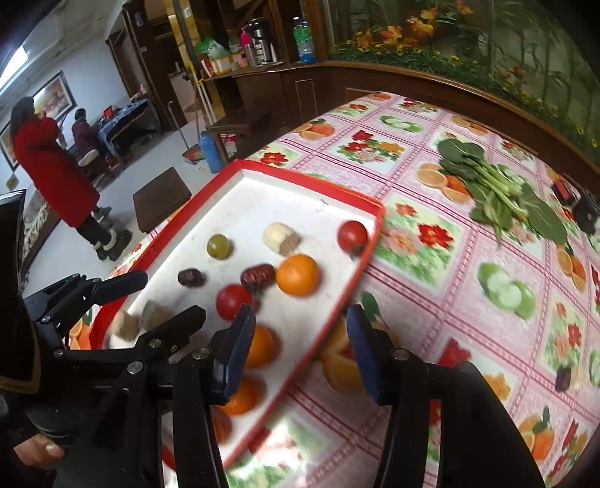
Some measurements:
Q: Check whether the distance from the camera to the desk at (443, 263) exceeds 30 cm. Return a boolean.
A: False
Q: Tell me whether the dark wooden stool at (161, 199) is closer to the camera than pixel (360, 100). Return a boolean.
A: False
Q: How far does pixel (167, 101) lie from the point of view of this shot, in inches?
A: From where the picture was taken, pixel (167, 101) is about 98.7 in away.
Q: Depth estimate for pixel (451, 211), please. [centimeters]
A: Measured from the camera, pixel (451, 211) is 22.4 cm away.
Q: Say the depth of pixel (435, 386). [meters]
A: Measured from the camera, pixel (435, 386) is 0.062 m away.
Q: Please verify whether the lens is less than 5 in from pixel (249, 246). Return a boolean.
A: False
